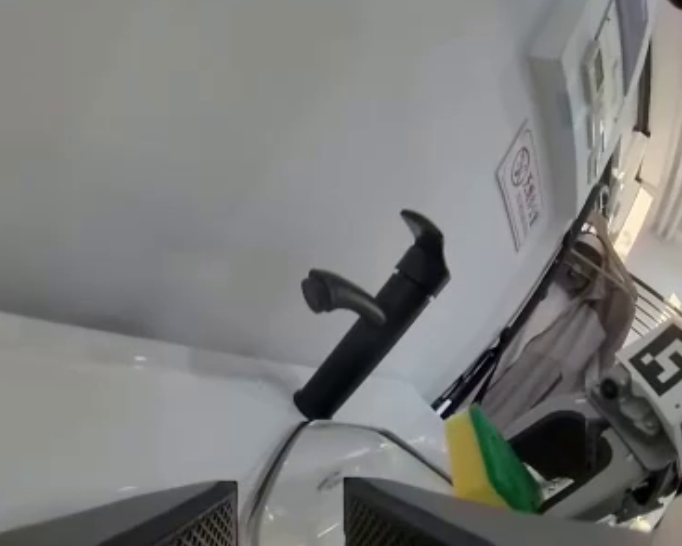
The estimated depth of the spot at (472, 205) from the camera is 16.3 in.
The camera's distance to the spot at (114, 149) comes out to 5.4 in.
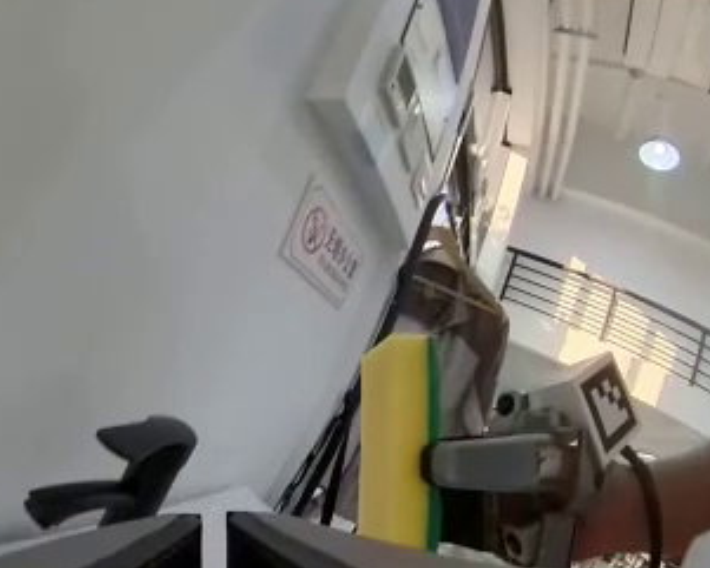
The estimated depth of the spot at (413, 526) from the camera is 7.5 in.
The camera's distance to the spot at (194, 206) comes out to 12.0 in.
